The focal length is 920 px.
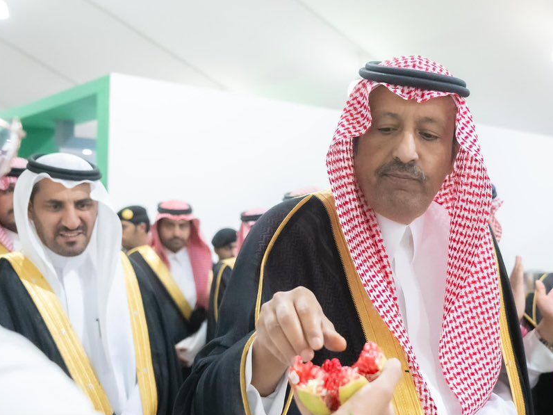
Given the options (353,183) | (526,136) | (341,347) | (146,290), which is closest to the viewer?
(341,347)

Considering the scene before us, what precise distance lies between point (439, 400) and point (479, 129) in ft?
19.8

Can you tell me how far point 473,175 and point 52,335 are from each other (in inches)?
88.9

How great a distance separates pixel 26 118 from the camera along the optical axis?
9.98 m

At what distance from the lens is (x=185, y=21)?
13.9 meters

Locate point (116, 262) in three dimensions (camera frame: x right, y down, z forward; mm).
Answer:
(-762, 271, 4542)

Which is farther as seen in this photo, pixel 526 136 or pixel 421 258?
pixel 526 136

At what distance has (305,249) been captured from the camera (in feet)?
7.28

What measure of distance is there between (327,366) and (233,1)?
11.8 meters

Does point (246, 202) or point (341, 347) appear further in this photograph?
point (246, 202)

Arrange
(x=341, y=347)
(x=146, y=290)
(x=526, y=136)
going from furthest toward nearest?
(x=526, y=136) > (x=146, y=290) > (x=341, y=347)

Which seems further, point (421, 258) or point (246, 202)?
point (246, 202)

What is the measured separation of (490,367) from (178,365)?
302 centimetres

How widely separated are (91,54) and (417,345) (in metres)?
13.9

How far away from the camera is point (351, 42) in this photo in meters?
12.5

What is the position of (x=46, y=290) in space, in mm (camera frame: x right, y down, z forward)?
(-1001, 370, 4159)

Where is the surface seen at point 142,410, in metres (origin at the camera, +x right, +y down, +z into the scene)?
(-0.60, 0.91, 4.16)

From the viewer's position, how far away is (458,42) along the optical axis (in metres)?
11.6

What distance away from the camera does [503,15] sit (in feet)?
35.5

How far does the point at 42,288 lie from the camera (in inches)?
163

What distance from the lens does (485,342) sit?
2.22 meters

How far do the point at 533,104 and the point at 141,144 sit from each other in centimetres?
624

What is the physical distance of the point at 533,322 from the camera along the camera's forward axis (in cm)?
432
